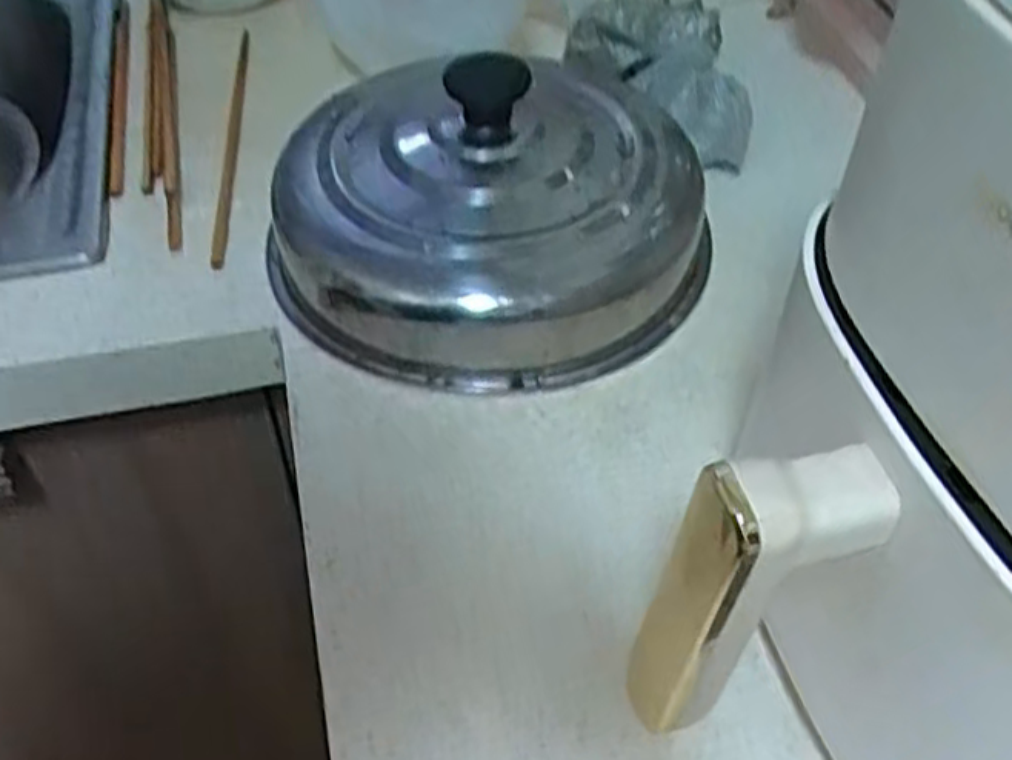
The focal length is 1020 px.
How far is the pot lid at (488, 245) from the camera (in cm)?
59.3
